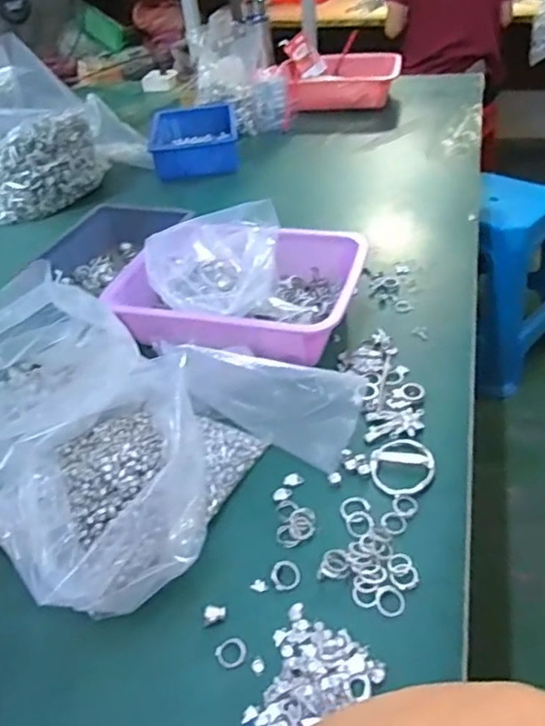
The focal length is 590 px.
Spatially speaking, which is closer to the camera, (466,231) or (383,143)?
(466,231)

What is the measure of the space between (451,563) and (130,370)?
0.327 metres

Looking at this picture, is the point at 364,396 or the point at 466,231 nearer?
the point at 364,396

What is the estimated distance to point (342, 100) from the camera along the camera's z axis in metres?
1.370

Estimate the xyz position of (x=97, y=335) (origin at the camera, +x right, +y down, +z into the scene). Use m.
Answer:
(-0.164, -0.026, 0.559)

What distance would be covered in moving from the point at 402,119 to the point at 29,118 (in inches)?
31.82

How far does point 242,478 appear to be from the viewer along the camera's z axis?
1.909 ft

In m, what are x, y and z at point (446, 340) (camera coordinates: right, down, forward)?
(0.208, -0.027, 0.710)

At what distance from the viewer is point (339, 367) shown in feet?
2.290

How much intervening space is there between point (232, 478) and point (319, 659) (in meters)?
0.181

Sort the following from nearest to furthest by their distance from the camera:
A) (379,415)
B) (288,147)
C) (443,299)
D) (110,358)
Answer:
(110,358)
(379,415)
(443,299)
(288,147)

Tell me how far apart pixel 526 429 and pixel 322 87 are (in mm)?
1040

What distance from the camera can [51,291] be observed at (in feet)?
1.969

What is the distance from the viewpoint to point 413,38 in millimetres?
1977

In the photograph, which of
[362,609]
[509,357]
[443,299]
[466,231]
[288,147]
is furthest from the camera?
[509,357]

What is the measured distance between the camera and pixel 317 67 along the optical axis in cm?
146.0

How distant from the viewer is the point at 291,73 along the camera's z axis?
1.438 meters

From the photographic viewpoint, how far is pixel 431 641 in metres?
0.451

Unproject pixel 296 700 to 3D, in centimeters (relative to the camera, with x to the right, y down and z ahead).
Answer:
(1.7, 23.6, 42.7)

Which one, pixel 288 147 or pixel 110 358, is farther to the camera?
pixel 288 147

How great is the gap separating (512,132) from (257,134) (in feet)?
4.666

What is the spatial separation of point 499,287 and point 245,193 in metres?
0.697

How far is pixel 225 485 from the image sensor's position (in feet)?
1.855
